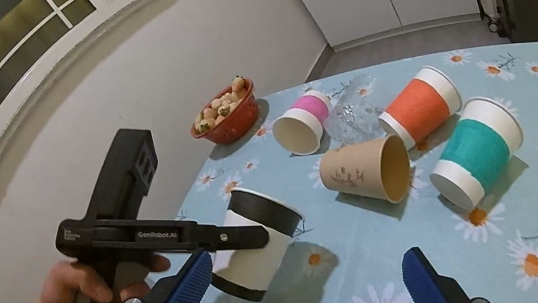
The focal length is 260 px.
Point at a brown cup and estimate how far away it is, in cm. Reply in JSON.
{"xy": [366, 170], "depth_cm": 24.8}
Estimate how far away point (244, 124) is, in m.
0.55
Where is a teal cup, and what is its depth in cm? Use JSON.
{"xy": [475, 153], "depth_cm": 19.1}
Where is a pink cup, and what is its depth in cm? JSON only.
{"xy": [302, 121], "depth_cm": 35.7}
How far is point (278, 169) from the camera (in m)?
0.43
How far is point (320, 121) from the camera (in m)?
0.38
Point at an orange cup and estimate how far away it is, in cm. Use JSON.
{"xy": [422, 106], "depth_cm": 26.4}
